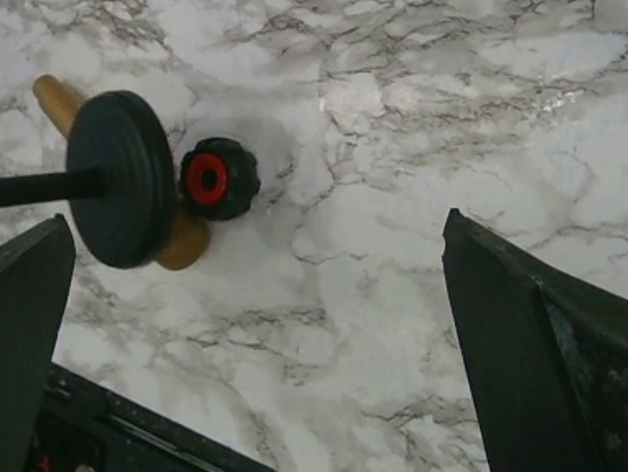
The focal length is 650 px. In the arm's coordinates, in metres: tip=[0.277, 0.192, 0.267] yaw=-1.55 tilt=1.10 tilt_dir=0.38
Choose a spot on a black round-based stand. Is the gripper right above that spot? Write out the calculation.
Black round-based stand: at (119, 142)
Where the gripper would land: (536, 223)
Offset right in the image ≈ -0.211 m
Offset up in the image ≈ 0.051 m
Image right, in the arm's axes = (cos(yaw), sin(yaw)) = (cos(-1.55), sin(-1.55)) = (0.021, -1.000)
Image up, in the arm's axes = (-sin(yaw), cos(yaw)) = (1.000, 0.021)
Move = offset right · image right + offset up · image up = -0.211 · (0.021, -1.000) + 0.051 · (1.000, 0.021) = (0.047, 0.212) m
New position = tip + move = (0.277, 0.192) + (0.047, 0.212) = (0.324, 0.404) m
Distance to move = √(0.047² + 0.212²) = 0.217 m
Lined up (within 0.02 m)? 0.217 ≥ 0.02, so no
